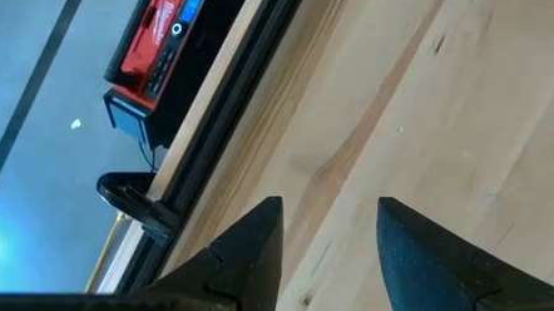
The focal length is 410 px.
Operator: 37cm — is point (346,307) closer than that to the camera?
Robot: Yes
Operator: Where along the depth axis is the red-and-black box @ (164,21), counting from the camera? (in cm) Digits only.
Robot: 92.3
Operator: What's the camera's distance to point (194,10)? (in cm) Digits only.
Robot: 90.1
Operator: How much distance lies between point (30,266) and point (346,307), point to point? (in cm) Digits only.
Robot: 169.0
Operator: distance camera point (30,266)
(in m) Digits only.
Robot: 1.609
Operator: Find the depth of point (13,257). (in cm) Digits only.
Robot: 164.8
